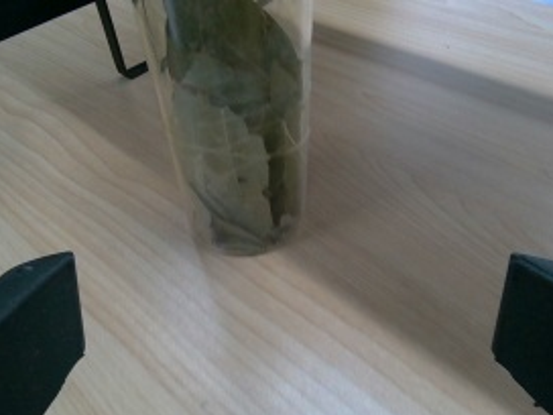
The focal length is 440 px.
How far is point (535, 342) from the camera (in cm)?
7.8
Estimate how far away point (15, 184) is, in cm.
27.8
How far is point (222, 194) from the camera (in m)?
0.197
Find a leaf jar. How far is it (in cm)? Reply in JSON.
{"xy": [228, 45], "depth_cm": 15.5}
